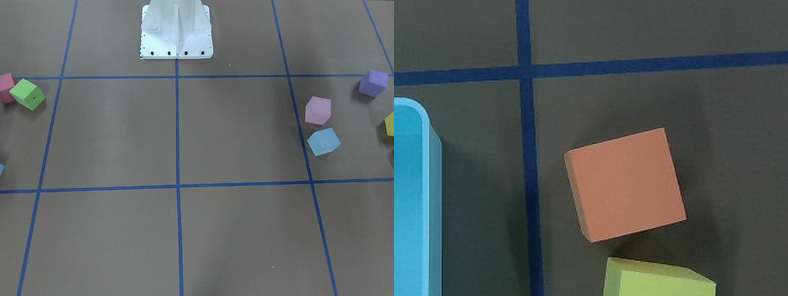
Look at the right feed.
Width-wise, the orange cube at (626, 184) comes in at 2.6in.
